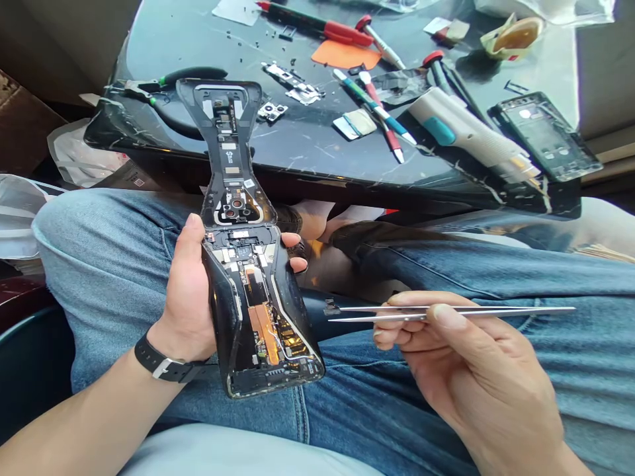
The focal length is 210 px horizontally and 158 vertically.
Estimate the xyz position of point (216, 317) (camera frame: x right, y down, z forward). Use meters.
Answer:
(-0.075, 0.082, 0.142)

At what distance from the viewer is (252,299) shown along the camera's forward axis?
160 mm

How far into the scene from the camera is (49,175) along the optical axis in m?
0.52

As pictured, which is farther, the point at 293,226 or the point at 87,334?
the point at 293,226

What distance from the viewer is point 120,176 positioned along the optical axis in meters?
0.48

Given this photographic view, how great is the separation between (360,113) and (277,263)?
0.792 feet

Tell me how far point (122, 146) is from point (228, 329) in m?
0.26

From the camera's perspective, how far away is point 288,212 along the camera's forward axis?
17.43 inches

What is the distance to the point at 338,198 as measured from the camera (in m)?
0.49

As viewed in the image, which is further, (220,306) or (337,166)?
(337,166)

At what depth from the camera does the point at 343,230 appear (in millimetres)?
484

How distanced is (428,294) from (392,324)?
3.9 centimetres

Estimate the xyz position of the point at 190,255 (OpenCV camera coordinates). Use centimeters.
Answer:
(-9.9, 1.9, 14.3)

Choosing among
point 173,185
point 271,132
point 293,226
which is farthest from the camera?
point 293,226

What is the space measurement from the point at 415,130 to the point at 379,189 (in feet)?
0.34

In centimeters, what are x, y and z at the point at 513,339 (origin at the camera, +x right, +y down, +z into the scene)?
(12.4, 9.1, 18.7)

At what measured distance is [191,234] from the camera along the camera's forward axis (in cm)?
14.7

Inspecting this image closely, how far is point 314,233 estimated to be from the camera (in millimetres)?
510

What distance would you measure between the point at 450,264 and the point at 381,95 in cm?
28.7

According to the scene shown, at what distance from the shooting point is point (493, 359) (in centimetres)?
15.6

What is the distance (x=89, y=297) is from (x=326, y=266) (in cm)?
76.9

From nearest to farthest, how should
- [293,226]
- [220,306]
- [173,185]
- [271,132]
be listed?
[220,306] → [271,132] → [173,185] → [293,226]
